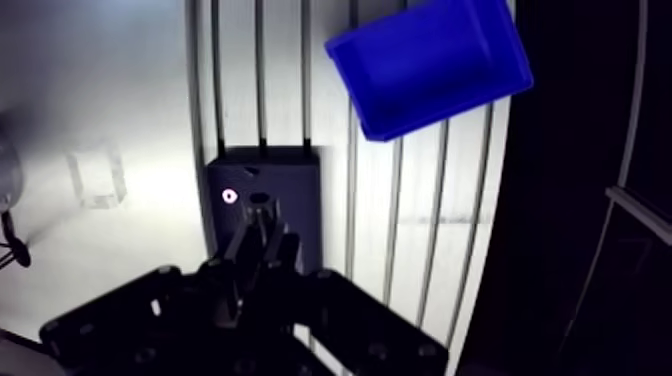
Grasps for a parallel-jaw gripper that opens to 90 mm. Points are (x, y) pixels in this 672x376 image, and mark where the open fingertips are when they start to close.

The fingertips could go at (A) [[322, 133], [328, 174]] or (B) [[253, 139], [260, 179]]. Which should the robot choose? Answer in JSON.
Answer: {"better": "B", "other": "off_balance"}

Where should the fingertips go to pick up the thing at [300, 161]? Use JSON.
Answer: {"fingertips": [[252, 146], [260, 173]]}

